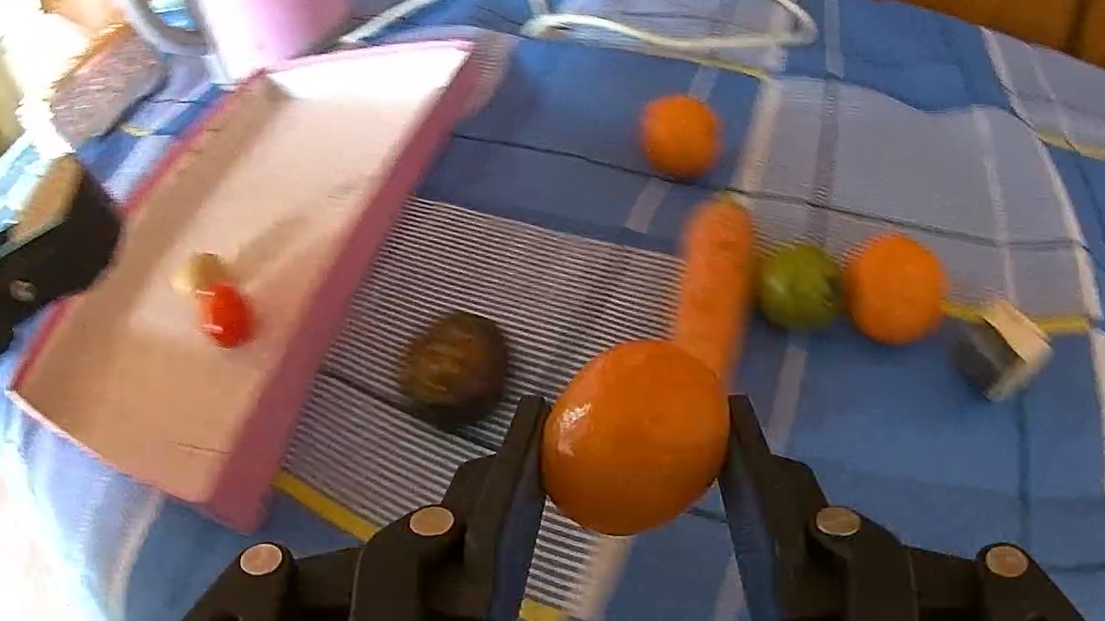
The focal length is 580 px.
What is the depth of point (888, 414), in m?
0.18
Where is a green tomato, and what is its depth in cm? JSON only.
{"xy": [798, 294], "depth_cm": 19.6}
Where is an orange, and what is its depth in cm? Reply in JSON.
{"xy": [636, 433], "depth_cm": 9.6}
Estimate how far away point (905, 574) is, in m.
0.06
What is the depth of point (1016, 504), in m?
0.15
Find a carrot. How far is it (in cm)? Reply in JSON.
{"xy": [715, 294], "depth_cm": 20.0}
